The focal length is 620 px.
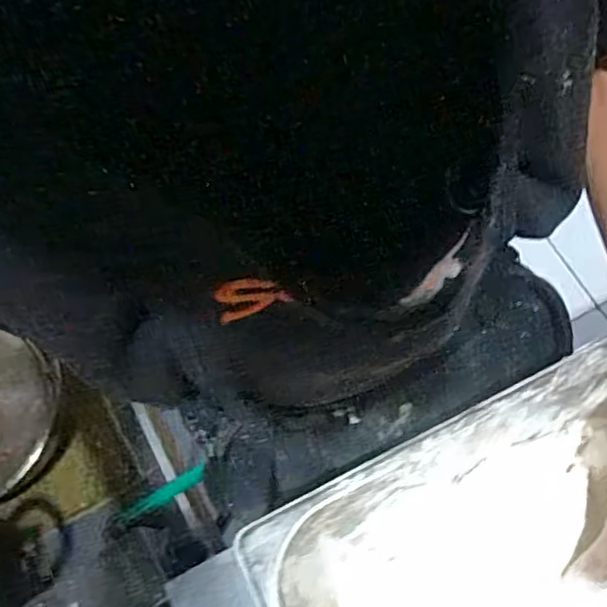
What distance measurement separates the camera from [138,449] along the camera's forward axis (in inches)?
30.50

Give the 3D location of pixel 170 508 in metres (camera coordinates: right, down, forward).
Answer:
(-0.143, 0.235, 0.724)

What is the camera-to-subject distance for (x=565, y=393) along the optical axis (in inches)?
15.31

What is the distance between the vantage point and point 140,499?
0.738m

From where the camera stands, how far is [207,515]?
0.706 metres

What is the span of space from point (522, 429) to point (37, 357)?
59.5 cm

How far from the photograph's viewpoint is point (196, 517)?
711 mm

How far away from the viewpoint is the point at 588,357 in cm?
37.2

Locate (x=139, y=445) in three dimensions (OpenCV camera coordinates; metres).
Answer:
(-0.183, 0.173, 0.776)

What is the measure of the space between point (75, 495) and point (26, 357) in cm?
16.7

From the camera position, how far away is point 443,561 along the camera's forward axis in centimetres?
46.9

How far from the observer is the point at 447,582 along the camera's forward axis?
461mm

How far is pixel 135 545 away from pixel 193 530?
2.42 inches

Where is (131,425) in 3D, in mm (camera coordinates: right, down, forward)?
(-194, 151, 790)

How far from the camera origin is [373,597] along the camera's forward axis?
1.484 ft
